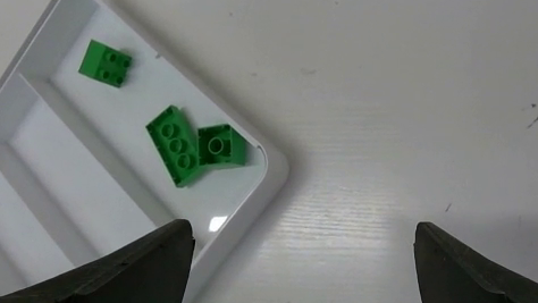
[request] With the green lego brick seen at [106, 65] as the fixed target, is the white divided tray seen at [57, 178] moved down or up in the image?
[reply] up
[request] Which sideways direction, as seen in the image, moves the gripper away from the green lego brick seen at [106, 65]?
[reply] right
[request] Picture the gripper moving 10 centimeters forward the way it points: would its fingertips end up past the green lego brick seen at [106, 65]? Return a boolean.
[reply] false
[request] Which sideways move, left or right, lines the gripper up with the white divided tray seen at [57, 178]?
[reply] left
